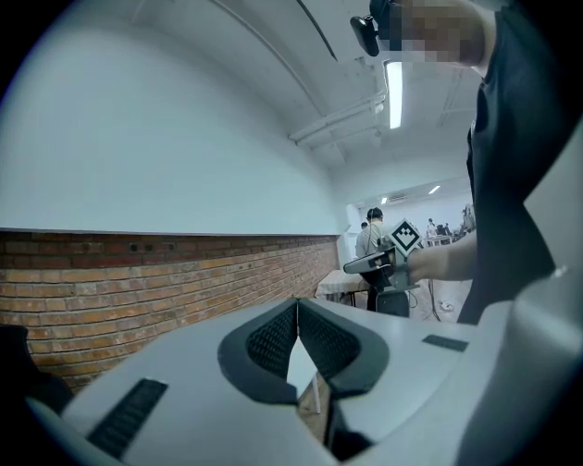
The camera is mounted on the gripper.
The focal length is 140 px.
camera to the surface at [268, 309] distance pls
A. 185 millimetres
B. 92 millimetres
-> B
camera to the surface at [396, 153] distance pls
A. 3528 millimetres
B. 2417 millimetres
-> B
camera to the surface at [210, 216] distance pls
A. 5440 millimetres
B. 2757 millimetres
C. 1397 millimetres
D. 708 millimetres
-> D
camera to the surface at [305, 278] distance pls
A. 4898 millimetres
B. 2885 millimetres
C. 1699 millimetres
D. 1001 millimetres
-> C
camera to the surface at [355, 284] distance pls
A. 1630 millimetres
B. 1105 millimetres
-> A
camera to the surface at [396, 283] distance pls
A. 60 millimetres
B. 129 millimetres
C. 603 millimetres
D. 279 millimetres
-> D
